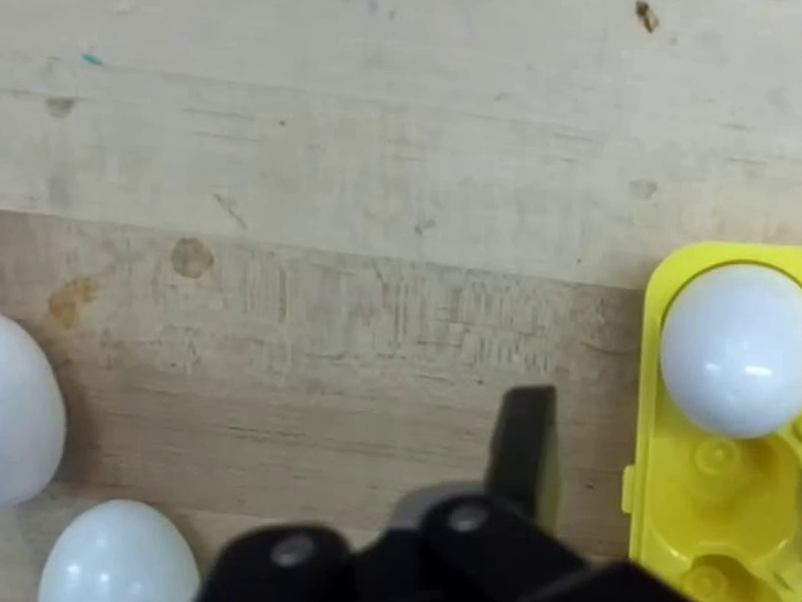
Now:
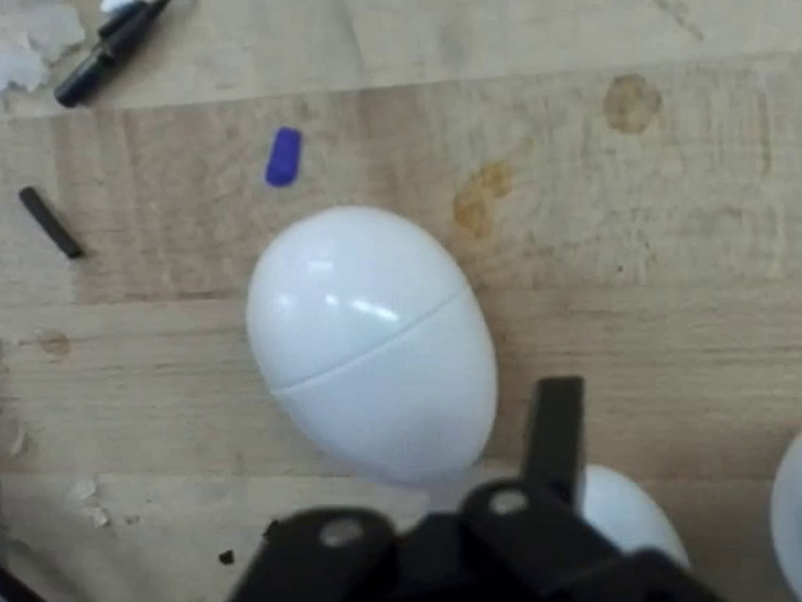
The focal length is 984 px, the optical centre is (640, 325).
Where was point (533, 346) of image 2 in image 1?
[103, 408]
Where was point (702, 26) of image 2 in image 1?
[245, 218]
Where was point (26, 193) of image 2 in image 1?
out of view
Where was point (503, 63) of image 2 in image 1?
[98, 212]
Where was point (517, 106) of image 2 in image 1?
[106, 243]
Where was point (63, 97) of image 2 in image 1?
out of view
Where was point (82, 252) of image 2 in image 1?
out of view
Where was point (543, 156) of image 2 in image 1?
[123, 280]
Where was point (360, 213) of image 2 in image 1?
out of view
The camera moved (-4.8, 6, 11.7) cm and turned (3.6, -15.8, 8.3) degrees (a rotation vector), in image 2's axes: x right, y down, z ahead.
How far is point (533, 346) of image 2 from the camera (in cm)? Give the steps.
Same point in image 1: (103, 408)
Lens distortion: small
With the camera's turn undone = (103, 408) rotated by (-3.6, 15.8, -8.3) degrees = (432, 511)
Disparity in y = 511 - 346 = 165 px
Pixels from centre = 511 - 325 = 186 px
Depth = (focal length * move down - pixels from centre * move ahead) / disparity = (984 * 6 - 186 * 11.7) / 165 = (5904 - 2176.2) / 165 = 3727.8 / 165 = 22.6 cm
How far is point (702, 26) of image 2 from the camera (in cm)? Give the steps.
Same point in image 1: (245, 218)
Lens distortion: small
With the camera's turn undone = (245, 218) rotated by (-3.6, 15.8, -8.3) degrees = (529, 321)
Disparity in y = 321 - 26 = 295 px
Pixels from centre = 321 - 325 = -4 px
Depth = (focal length * move down - pixels from centre * move ahead) / disparity = (984 * 6 - (-4) * 11.7) / 295 = (5904 - (-46.8)) / 295 = 5950.8 / 295 = 20.2 cm
